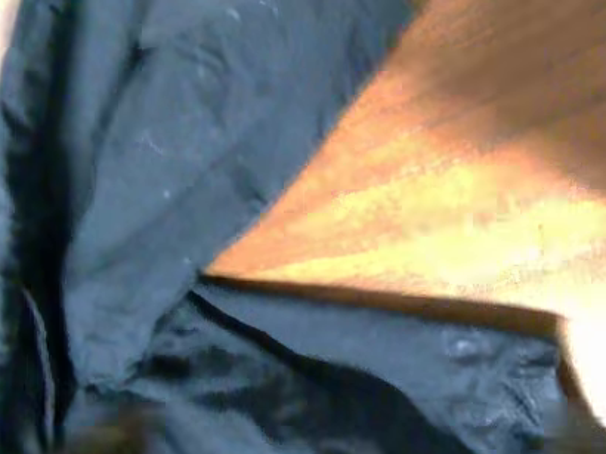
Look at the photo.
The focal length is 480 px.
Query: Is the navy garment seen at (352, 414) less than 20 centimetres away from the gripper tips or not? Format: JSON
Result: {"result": true}
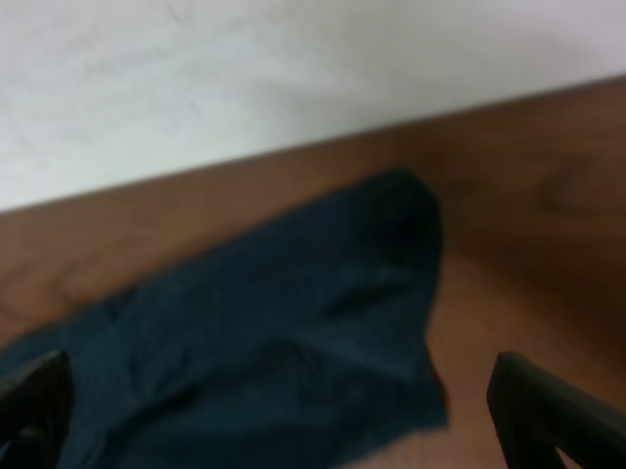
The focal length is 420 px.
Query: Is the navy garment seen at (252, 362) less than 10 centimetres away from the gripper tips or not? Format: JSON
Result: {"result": false}
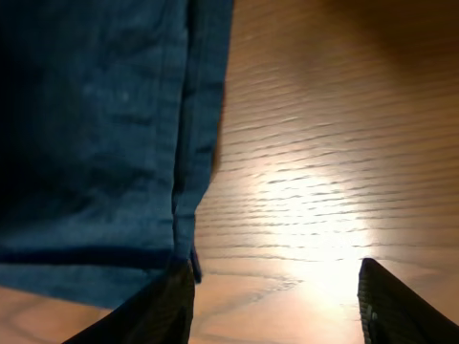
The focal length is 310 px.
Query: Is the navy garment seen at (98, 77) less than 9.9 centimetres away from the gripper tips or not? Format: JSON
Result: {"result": false}
